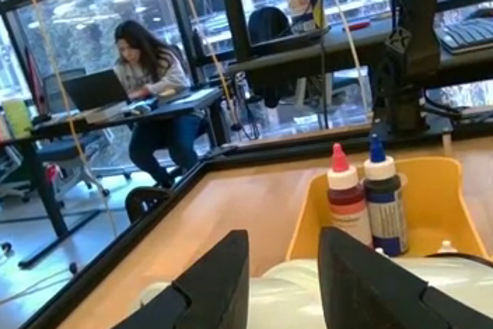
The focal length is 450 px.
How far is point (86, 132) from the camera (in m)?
2.392
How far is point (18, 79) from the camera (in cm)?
387.4
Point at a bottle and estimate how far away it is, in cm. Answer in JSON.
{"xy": [346, 192], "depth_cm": 43.6}
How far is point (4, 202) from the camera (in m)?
4.084
